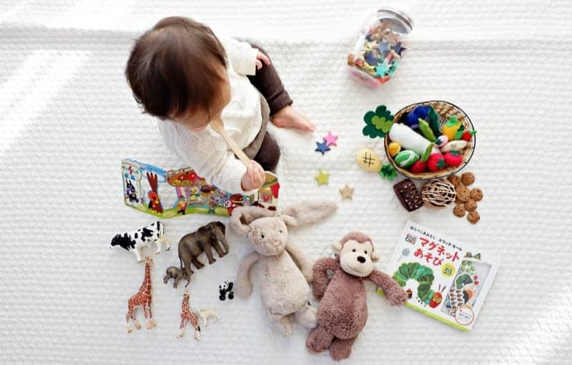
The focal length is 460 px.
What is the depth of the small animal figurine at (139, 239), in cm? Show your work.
Edge pixels: (110, 247), (165, 229)
True size ≈ 12.7 cm
Size in pixels = √((165 - 110)² + (247 - 229)²) = 58 px
Depth = focal length × true size / size in pixels = 460 × 12.7 / 58 = 100.7 cm
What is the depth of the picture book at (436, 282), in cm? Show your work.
Edge pixels: (392, 254), (486, 296)
True size ≈ 23.4 cm
Size in pixels = √((486 - 392)² + (296 - 254)²) = 103 px
Depth = focal length × true size / size in pixels = 460 × 23.4 / 103 = 104.5 cm
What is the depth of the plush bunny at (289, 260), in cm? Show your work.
Edge pixels: (287, 206), (287, 336)
True size ≈ 28.1 cm
Size in pixels = 336 - 206 = 130 px
Depth = focal length × true size / size in pixels = 460 × 28.1 / 130 = 99.4 cm
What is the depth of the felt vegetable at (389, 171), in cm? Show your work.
Edge pixels: (382, 164), (395, 178)
True size ≈ 4.3 cm
Size in pixels = √((395 - 382)² + (178 - 164)²) = 19 px
Depth = focal length × true size / size in pixels = 460 × 4.3 / 19 = 104.1 cm
